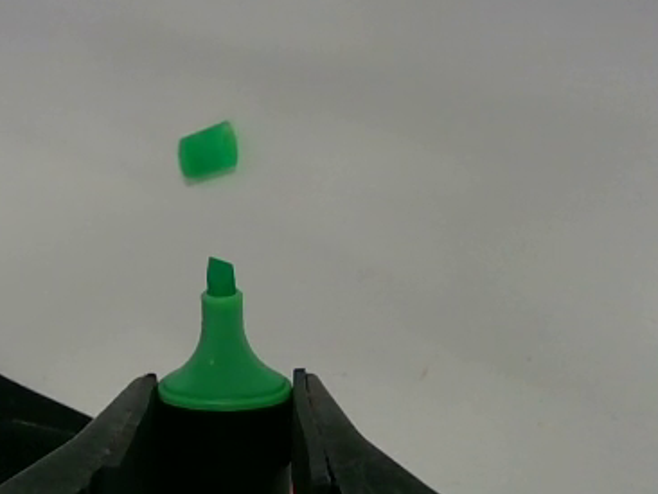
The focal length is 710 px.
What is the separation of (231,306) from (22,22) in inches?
18.32

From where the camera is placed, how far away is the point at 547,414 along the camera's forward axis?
0.297 metres

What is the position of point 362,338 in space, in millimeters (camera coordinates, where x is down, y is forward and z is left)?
(44, 338, -15)

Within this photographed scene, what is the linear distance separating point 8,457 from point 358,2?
311 millimetres

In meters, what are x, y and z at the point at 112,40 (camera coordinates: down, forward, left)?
(-0.136, 0.465, 0.143)

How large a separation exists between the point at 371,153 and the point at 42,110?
0.811 ft

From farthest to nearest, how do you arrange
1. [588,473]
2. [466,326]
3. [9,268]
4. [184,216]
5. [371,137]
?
[9,268], [184,216], [371,137], [466,326], [588,473]

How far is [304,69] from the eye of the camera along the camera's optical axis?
396 mm

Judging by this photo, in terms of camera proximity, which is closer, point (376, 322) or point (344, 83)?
point (376, 322)

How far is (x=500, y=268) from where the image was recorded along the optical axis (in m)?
0.322

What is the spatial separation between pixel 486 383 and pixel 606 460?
0.055m

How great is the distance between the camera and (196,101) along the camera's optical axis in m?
0.421

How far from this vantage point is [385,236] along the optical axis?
0.348 m

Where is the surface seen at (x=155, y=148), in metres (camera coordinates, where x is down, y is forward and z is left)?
(-0.059, 0.423, 0.104)

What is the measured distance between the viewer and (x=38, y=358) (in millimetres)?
414

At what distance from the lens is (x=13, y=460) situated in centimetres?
15.8

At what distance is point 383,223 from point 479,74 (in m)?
0.084

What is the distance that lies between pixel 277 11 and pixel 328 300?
17.6 centimetres

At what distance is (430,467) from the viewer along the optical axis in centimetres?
30.8

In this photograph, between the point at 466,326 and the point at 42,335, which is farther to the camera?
the point at 42,335

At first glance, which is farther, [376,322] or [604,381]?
[376,322]

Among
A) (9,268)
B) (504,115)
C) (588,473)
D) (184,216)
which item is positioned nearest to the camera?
(588,473)

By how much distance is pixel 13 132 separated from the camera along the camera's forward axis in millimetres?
481
